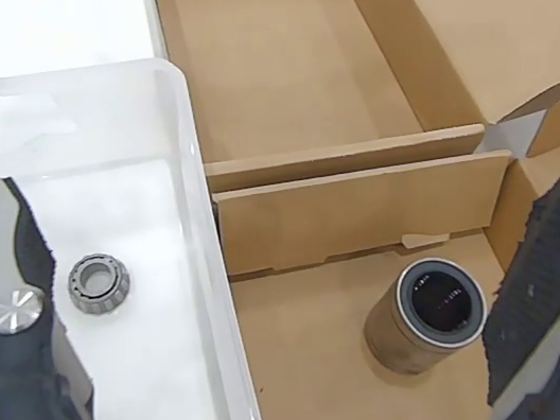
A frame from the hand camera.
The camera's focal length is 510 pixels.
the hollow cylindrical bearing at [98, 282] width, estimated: 3.8 cm
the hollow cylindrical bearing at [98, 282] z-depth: 33.2 cm
